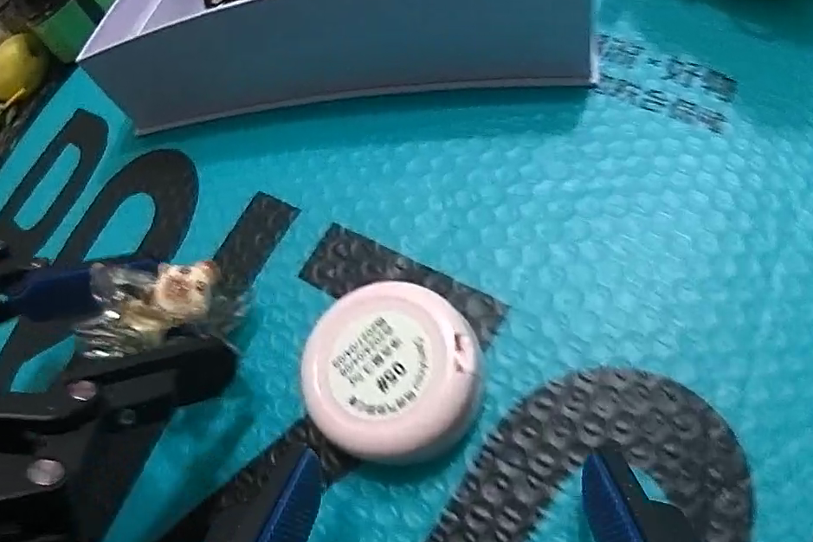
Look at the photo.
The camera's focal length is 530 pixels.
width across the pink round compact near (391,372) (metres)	0.049
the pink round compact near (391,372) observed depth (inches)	5.3
